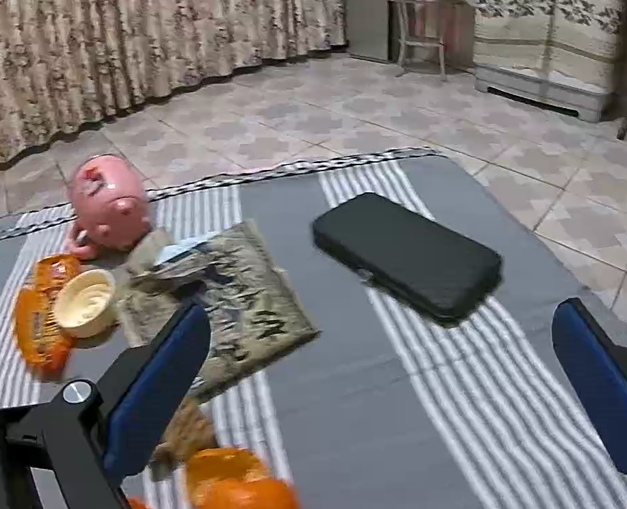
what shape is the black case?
a rounded flat rectangle
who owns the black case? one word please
unknown
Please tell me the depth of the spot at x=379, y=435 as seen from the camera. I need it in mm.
225
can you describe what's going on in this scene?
a gripper with blue pads is reaching over a grey cloth with white stripes. on the cloth are a black case, a pink pig-like object, a crumpled patterned packet, a small cream-coloured cup and some orange items. behind it there's a tiled floor and a patterned curtain.
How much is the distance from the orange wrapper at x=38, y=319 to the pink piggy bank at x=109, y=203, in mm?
124
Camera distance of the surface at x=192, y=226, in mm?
403
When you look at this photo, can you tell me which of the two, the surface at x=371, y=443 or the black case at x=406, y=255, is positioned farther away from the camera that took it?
black case at x=406, y=255
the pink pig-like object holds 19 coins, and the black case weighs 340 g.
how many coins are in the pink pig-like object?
19 coins
